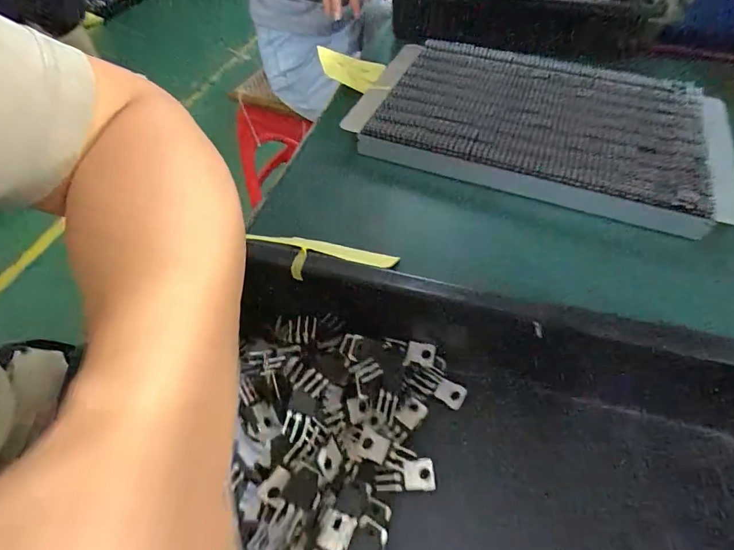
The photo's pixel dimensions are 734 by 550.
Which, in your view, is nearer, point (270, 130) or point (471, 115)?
point (471, 115)

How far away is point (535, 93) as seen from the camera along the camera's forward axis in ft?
1.51

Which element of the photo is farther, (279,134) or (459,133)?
(279,134)

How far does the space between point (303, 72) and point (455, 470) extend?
78.4 cm

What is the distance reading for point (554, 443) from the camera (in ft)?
0.85

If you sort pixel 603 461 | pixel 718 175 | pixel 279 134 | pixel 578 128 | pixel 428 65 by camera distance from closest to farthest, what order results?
pixel 603 461, pixel 718 175, pixel 578 128, pixel 428 65, pixel 279 134

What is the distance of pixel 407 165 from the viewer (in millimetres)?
432

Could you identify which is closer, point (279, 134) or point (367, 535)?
point (367, 535)

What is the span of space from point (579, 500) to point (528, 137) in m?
0.32

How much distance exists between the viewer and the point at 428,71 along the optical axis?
1.629ft

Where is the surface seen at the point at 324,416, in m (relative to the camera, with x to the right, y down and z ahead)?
(-0.024, 0.081, 0.246)

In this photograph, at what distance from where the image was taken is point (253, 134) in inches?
39.50

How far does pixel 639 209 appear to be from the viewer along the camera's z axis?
14.26 inches

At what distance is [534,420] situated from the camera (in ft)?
0.87

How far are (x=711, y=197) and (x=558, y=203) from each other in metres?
0.12

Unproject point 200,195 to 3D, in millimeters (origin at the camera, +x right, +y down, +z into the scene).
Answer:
(-92, -45, 236)

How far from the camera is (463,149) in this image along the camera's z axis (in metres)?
0.40

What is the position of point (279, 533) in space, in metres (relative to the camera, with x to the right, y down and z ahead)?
(-0.045, 0.132, 0.224)

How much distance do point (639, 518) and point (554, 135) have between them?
0.34 m

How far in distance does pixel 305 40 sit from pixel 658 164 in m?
0.65

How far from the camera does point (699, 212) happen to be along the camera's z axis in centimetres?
34.7

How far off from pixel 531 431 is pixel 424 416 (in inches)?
2.70

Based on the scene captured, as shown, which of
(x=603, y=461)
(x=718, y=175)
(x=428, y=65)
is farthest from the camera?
(x=428, y=65)
